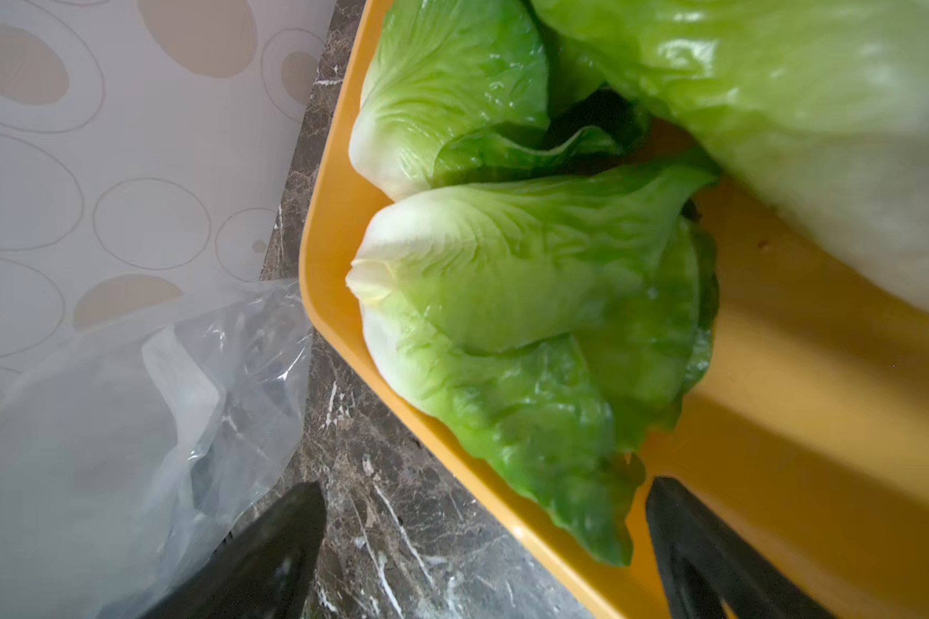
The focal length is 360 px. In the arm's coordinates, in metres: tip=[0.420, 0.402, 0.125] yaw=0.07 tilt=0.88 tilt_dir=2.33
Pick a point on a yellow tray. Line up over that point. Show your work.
Yellow tray: pixel (835, 443)
Where the gripper would land: (520, 483)
Error right in the image ≈ 0.079 m
Error up in the image ≈ 0.008 m
Image right, in the arm's axes = (cos(yaw), sin(yaw)) = (cos(0.07), sin(0.07)) = (0.998, 0.070)
Image up, in the arm's axes = (-sin(yaw), cos(yaw)) = (-0.070, 0.998)
Move = error right × image right + error up × image up = 0.079 × (0.998, 0.070) + 0.008 × (-0.070, 0.998) = (0.078, 0.014) m
Target = tip + move = (0.420, 0.402) + (0.078, 0.014) = (0.498, 0.416) m
Distance to move = √(0.078² + 0.014²) = 0.079 m
Lined up already (within 0.02 m)? 0.079 ≥ 0.02, so no
